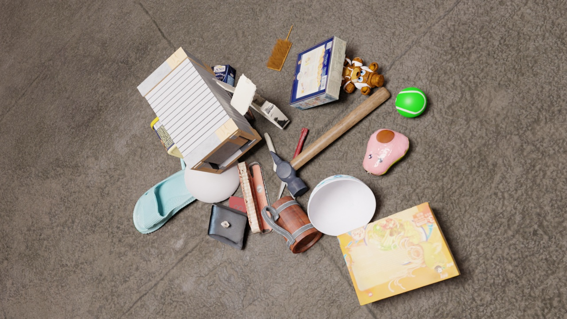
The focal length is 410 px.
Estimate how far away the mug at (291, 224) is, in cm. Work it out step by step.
Edges: (274, 203), (310, 247)
True size ≈ 12.9 cm
Apparent size = √((310 − 274)² + (247 − 203)²) = 57 px
Distance from the camera = focal length × true size ÷ apparent size = 410 × 12.9 ÷ 57 = 92.8 cm
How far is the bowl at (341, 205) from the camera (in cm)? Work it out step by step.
Edges: (307, 205), (375, 205)
True size ≈ 14.9 cm
Apparent size = 375 − 307 = 68 px
Distance from the camera = focal length × true size ÷ apparent size = 410 × 14.9 ÷ 68 = 89.8 cm
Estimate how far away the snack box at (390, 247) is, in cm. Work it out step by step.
Edges: (348, 272), (445, 238)
True size ≈ 20.5 cm
Apparent size = √((445 − 348)² + (272 − 238)²) = 103 px
Distance from the camera = focal length × true size ÷ apparent size = 410 × 20.5 ÷ 103 = 81.6 cm
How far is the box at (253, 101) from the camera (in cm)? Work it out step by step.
Edges: (213, 78), (289, 122)
True size ≈ 21.4 cm
Apparent size = √((289 − 213)² + (122 − 78)²) = 88 px
Distance from the camera = focal length × true size ÷ apparent size = 410 × 21.4 ÷ 88 = 99.7 cm
